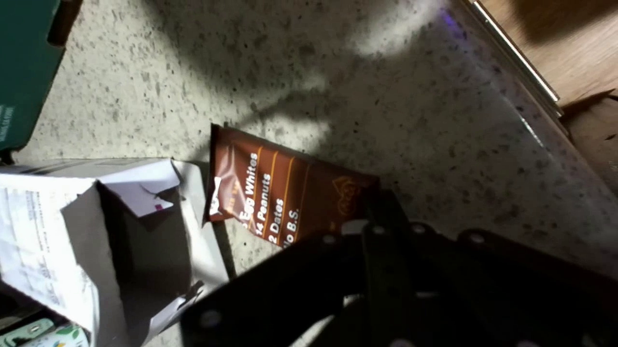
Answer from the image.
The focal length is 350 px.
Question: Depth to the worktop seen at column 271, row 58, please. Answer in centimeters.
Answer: Approx. 20 centimeters

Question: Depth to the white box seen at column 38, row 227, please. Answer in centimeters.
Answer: Approx. 28 centimeters

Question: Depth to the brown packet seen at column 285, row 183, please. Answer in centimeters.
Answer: Approx. 18 centimeters

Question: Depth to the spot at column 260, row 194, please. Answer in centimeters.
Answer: Approx. 19 centimeters

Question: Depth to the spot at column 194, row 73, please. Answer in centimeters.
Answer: Approx. 23 centimeters

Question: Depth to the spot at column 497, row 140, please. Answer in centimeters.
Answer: Approx. 15 centimeters

